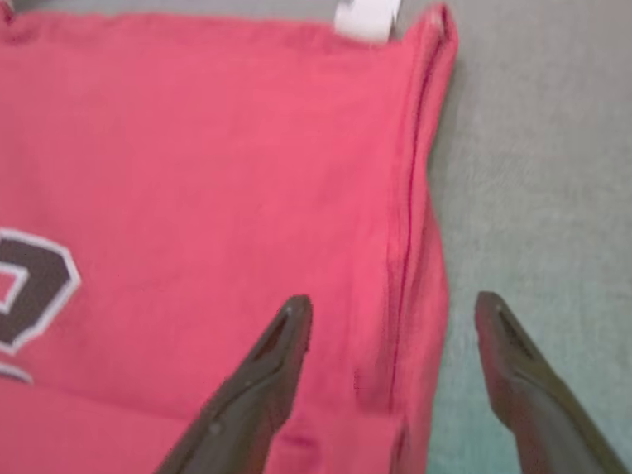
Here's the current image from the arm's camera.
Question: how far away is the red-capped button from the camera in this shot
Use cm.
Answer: No red-capped button in view

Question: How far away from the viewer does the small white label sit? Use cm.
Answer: 25.1

